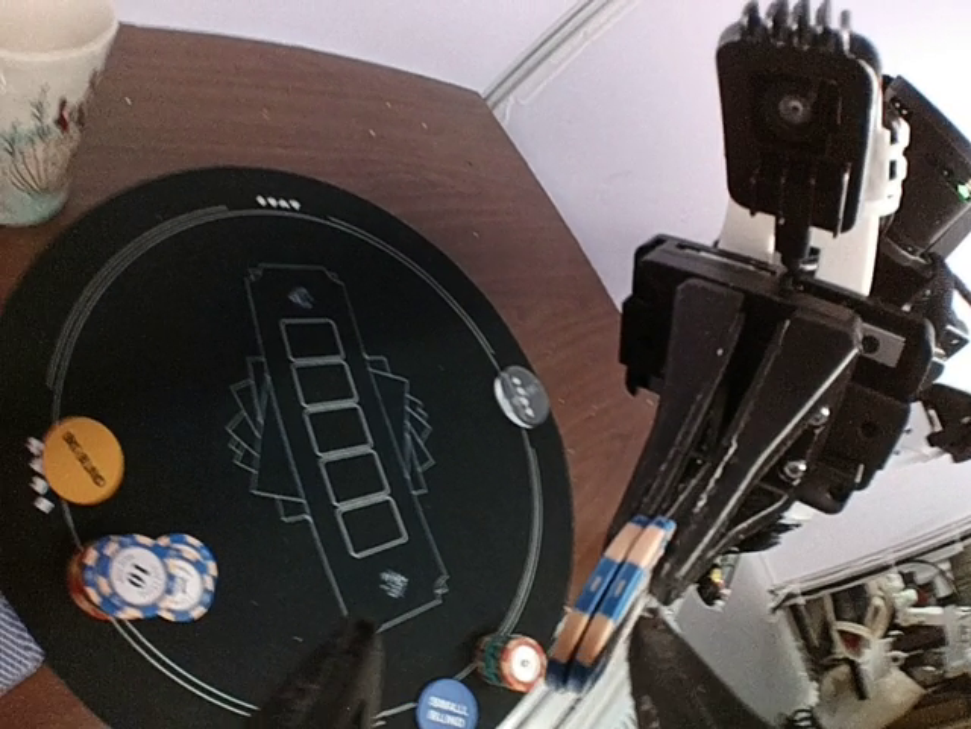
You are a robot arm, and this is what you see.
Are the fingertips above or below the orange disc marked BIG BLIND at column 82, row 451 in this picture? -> below
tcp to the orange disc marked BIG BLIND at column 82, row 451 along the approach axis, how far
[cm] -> 10.9 cm
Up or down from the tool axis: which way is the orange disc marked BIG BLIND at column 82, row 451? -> down
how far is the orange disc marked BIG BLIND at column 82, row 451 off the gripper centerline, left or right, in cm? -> left by 22.9 cm
